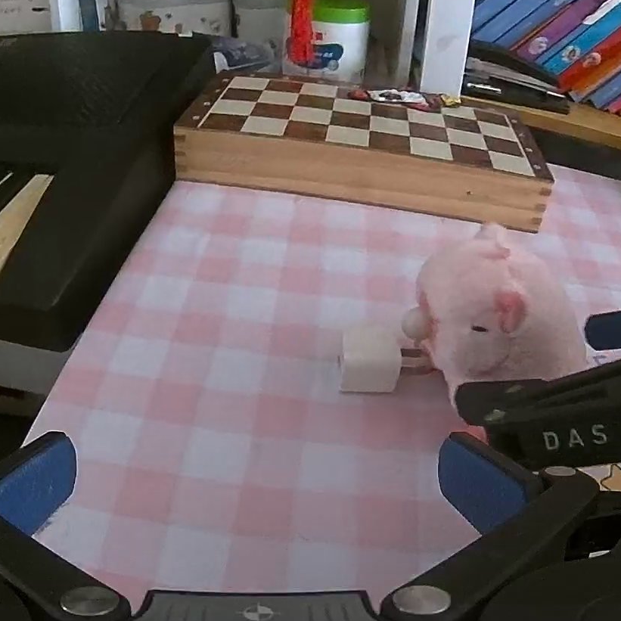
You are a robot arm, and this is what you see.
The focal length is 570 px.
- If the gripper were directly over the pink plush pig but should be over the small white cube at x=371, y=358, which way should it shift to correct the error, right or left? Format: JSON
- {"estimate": "left"}
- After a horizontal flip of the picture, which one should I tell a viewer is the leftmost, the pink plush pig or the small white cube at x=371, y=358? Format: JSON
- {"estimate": "the pink plush pig"}
